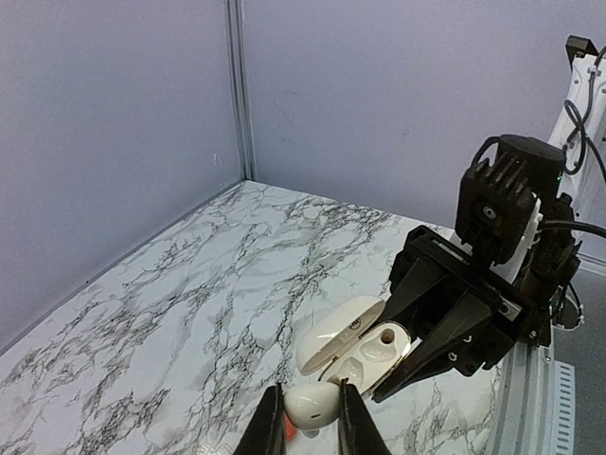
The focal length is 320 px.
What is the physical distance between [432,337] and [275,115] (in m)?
0.76

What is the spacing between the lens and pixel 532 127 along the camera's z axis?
503mm

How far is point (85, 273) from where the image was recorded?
555 millimetres

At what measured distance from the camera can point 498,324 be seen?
0.561 ft

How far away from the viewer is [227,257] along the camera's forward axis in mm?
594

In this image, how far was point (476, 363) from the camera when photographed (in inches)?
7.12

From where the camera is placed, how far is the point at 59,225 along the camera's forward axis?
48.2cm

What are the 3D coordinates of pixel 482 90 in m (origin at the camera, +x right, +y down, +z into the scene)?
(0.343, -0.283, 0.525)

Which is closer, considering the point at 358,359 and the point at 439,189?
the point at 358,359

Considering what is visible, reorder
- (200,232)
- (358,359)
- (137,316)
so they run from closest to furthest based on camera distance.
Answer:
1. (358,359)
2. (137,316)
3. (200,232)

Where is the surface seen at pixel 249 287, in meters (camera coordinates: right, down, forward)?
(-0.100, 0.089, 0.525)

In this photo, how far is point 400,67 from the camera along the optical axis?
1.931 feet

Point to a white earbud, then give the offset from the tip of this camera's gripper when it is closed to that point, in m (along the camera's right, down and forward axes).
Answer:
[311,403], offset (0.000, -0.006, -0.012)

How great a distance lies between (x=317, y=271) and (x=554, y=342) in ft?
1.38

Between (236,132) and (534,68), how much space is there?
0.75 m

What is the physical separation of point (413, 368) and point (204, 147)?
29.94 inches

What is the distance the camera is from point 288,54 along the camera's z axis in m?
0.69

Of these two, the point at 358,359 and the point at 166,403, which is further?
the point at 166,403
